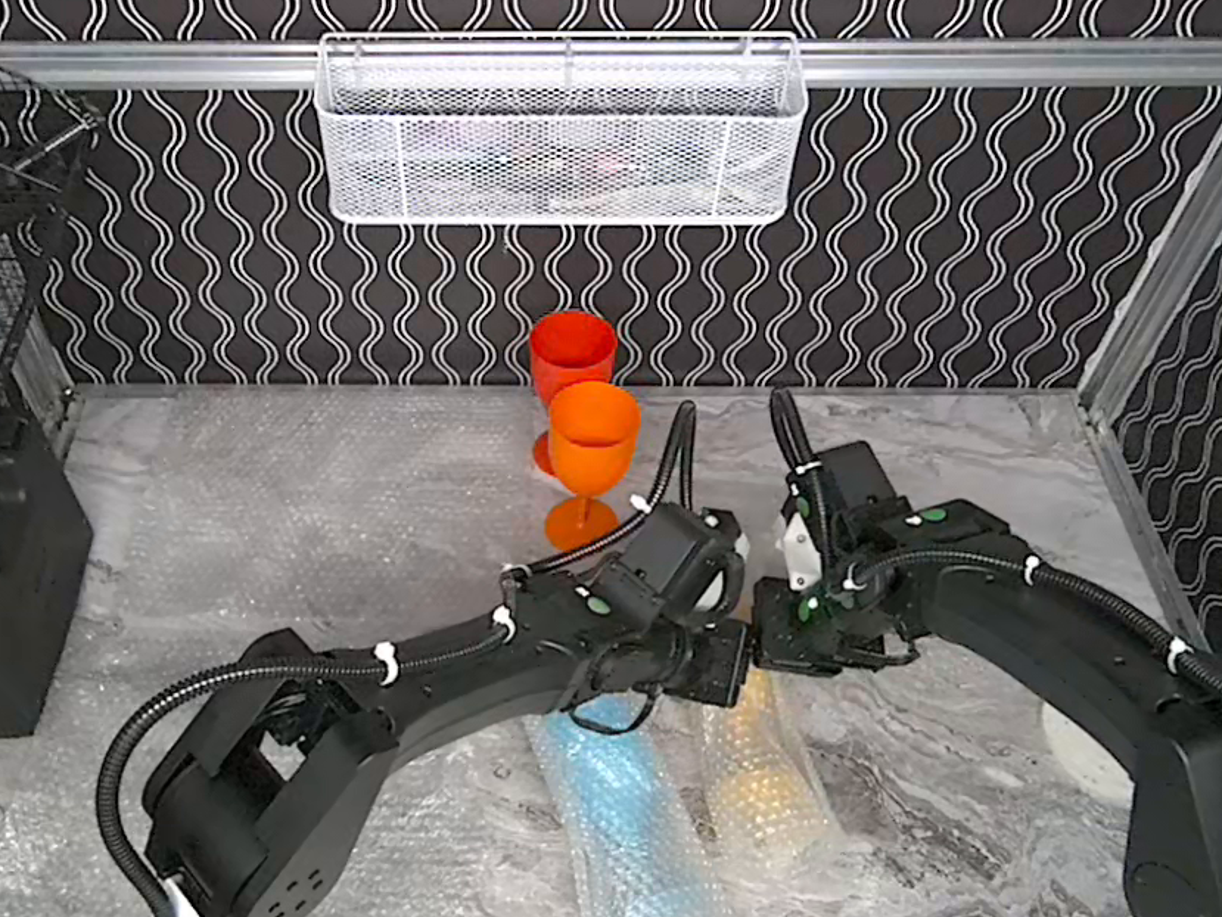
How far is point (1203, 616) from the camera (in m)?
1.097
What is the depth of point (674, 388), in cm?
126.2
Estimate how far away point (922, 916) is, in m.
0.871
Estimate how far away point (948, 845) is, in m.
0.911
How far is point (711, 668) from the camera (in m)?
0.820
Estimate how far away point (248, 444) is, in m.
1.182
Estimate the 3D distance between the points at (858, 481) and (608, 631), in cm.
21.4
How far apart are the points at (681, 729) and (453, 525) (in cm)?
31.0
